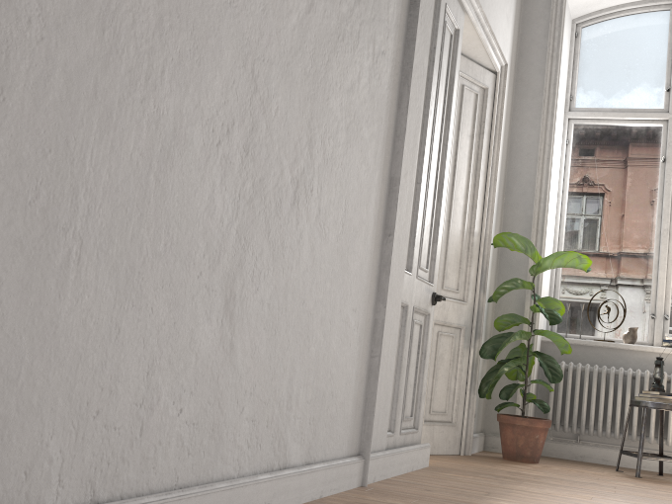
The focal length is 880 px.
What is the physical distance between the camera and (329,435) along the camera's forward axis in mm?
3692

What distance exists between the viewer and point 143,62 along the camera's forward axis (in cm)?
226

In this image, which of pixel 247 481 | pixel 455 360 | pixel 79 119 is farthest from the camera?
pixel 455 360

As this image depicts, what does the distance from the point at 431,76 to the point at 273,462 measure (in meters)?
2.55

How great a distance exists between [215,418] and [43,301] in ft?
3.02

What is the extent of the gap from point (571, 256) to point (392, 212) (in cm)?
259

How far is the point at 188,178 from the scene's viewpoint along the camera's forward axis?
250 centimetres

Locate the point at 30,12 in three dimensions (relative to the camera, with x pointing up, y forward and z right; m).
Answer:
(0.50, 1.86, -0.64)

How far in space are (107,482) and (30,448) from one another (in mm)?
330

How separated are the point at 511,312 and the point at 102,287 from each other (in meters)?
5.15

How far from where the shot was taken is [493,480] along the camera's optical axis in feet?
15.9

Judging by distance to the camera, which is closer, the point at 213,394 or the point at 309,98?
the point at 213,394

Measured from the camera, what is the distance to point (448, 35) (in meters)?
5.24

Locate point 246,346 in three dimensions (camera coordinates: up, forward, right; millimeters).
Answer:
(-311, 2914, -294)

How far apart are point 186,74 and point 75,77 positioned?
0.48 m

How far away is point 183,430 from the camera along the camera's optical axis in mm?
2570

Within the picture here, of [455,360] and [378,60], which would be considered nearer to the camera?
[378,60]

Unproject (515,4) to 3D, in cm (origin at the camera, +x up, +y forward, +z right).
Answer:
(200, 699, 145)

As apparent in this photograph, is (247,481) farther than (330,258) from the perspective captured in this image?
No

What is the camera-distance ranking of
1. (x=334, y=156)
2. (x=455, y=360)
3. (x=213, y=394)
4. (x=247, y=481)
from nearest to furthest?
1. (x=213, y=394)
2. (x=247, y=481)
3. (x=334, y=156)
4. (x=455, y=360)

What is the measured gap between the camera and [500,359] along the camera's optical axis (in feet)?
22.6

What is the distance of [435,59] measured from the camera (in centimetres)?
490

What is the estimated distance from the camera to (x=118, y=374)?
2.25m
